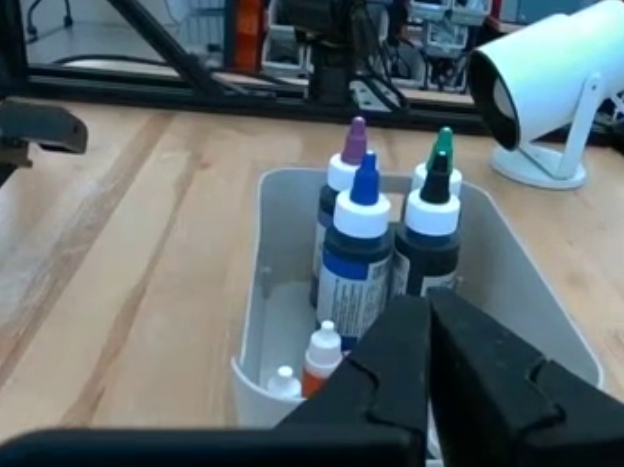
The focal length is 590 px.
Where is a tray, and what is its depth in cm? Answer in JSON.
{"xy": [504, 287], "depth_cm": 32.0}
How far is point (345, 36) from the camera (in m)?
0.66
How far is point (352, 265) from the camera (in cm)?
29.4
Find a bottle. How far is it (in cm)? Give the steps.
Position in the image: (359, 240)
Opposite edges: (323, 246), (391, 254)
Span in pixels = √((391 − 323)² + (254 − 246)²) = 68 px
Actual span ≈ 3.5 cm
Distance = focal length × actual span ÷ span in pixels = 590 × 3.5 ÷ 68 = 30.4 cm
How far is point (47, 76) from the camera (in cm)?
66.9
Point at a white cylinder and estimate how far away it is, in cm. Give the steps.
Position in the image: (532, 67)
Opposite edges: (539, 21), (576, 101)
Span in pixels = √((576 − 539)² + (101 − 21)²) = 88 px
Actual span ≈ 8.6 cm
Distance = focal length × actual span ÷ span in pixels = 590 × 8.6 ÷ 88 = 57.7 cm
